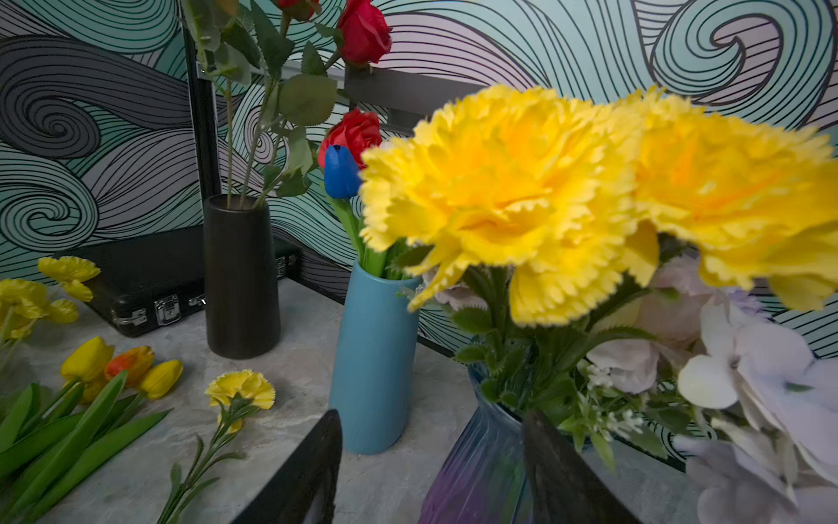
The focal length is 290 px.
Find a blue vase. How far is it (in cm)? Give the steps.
Pixel: (376, 337)
Edges: (336, 355), (412, 364)
Apparent size = √((412 − 336)² + (364 − 355)²) = 77 px
Real size ≈ 8.6 cm
Distance from the camera = focal length × real size ÷ apparent size = 290 × 8.6 ÷ 77 = 32.4 cm
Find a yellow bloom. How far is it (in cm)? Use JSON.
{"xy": [245, 383], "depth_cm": 34.8}
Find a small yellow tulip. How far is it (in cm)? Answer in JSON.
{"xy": [158, 380], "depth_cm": 35.3}
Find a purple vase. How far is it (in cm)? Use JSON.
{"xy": [478, 492], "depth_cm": 21.8}
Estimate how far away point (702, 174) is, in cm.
7.1
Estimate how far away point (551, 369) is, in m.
0.15
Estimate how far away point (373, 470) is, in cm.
34.2
